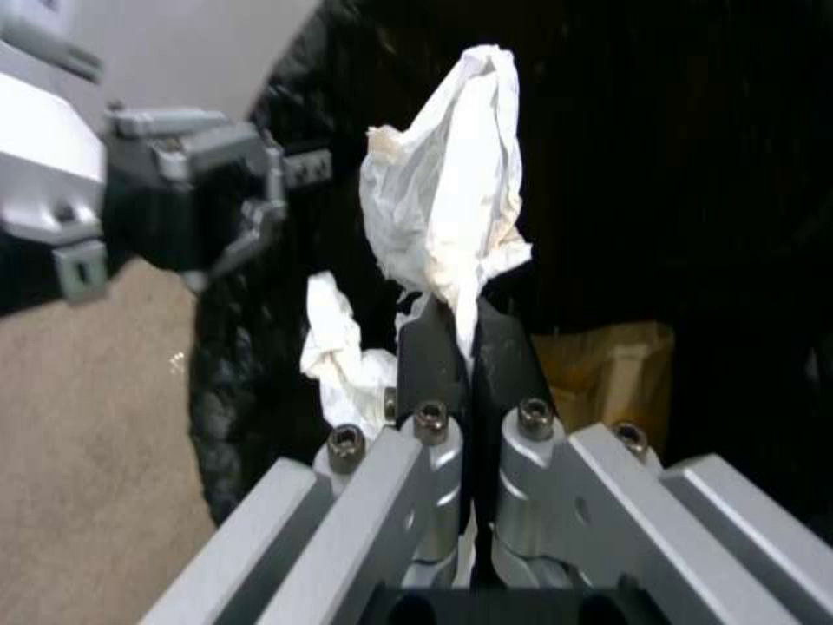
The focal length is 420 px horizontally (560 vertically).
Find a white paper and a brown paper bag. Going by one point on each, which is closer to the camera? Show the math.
White paper: pixel (441, 180), depth ≈ 12.6 cm
Brown paper bag: pixel (608, 374), depth ≈ 23.8 cm
Compare the depths: 12.6 < 23.8
Answer: white paper
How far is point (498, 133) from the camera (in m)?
0.13
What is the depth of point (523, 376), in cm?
10.0
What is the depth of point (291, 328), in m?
0.22
